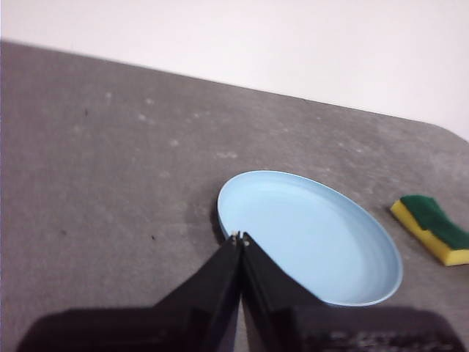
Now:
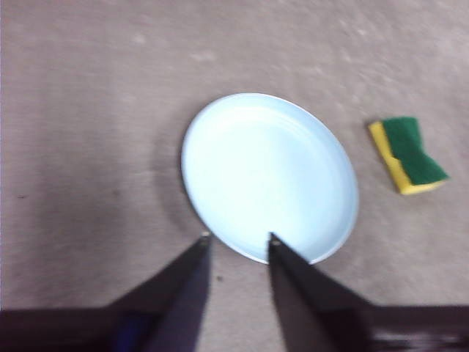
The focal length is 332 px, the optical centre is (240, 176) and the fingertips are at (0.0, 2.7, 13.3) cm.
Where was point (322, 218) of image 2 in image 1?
[365, 275]
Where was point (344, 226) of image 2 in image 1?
[389, 286]
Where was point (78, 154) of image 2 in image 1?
[119, 207]
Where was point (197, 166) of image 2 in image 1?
[230, 221]
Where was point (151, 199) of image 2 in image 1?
[187, 245]
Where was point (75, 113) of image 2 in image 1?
[118, 180]
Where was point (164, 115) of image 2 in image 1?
[197, 187]
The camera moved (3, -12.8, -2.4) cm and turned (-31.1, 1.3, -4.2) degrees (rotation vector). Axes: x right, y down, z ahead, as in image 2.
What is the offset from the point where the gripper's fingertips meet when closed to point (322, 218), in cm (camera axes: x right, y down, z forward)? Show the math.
Same point in image 1: (365, 275)
Lens distortion: small
Corrected for the turn = (365, 275) rotated by (31.1, -1.3, 4.2) degrees = (354, 99)
Disparity in y = 99 − 218 = -119 px
Pixels from centre = 99 − 176 = -77 px
Depth = (focal length × move down − pixels from centre × move ahead) ÷ disparity = (332 × (-12.8) − (-77) × (-2.4)) ÷ (-119) = (-4249.6 − 184.8) ÷ (-119) = -4434.4 ÷ (-119) = 37.3 cm
Right of the camera = (x − centre x) × depth ÷ focal length = (322 − 240) × 37.3 ÷ 332 = 9.2 cm
Down from the camera = (y − centre y) × depth ÷ focal length = (218 − 176) × 37.3 ÷ 332 = 4.7 cm
Offset = (right, down, depth) − fingertips = (9.2, 4.7, 37.3) − (0.0, 2.7, 13.3) = (9.2, 2.0, 24.0) cm
Between the fingers? no
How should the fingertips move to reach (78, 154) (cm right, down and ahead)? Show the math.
Same point in image 1: (119, 207)
Lens distortion: small
Corrected for the turn = (119, 207) rotated by (31.1, -1.3, 4.2) degrees = (101, 4)
Disparity in y = 4 − 154 = -150 px
Pixels from centre = 4 − 176 = -172 px
Depth = (focal length × move down − pixels from centre × move ahead) ÷ disparity = (332 × (-12.8) − (-172) × (-2.4)) ÷ (-150) = (-4249.6 − 412.8) ÷ (-150) = -4662.4 ÷ (-150) = 31.1 cm
Right of the camera ≈ -15.0 cm
Down from the camera ≈ -2.1 cm
Offset = (right, down, depth) − fingertips = (-15.0, -2.1, 31.1) − (0.0, 2.7, 13.3) = (-15.0, -4.8, 17.8) cm
Between the fingers? no
